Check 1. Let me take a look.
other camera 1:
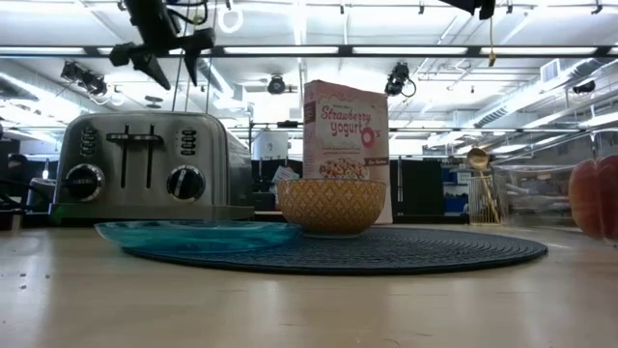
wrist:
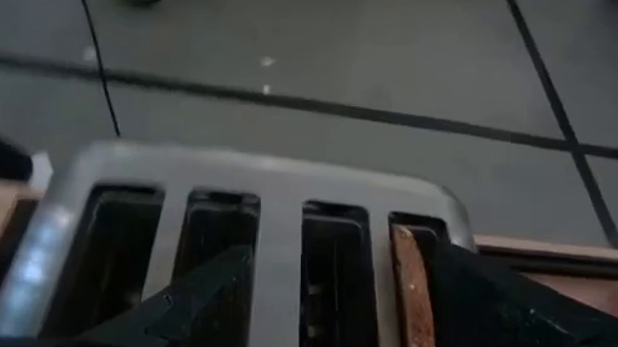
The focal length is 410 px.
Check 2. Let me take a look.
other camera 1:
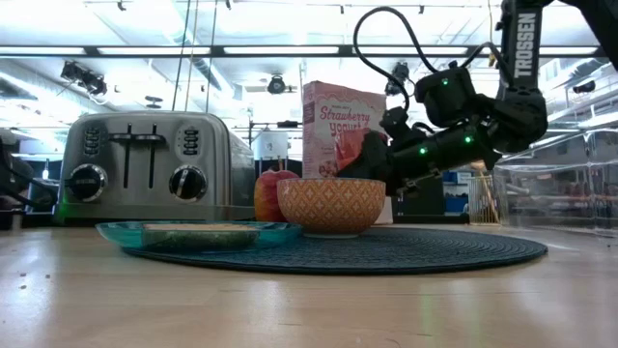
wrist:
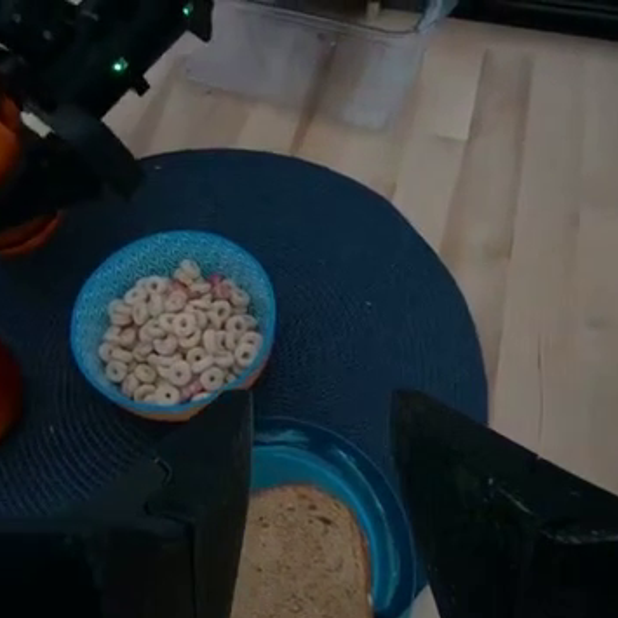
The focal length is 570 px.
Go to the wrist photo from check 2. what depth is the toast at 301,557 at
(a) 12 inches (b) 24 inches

(a)

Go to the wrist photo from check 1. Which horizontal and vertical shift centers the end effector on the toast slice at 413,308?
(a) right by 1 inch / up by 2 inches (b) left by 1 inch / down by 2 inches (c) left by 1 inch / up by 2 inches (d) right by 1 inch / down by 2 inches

(d)

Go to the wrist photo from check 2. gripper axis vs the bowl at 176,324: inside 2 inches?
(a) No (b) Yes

(a)

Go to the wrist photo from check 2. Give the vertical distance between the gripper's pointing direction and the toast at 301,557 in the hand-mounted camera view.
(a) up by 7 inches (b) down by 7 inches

(b)

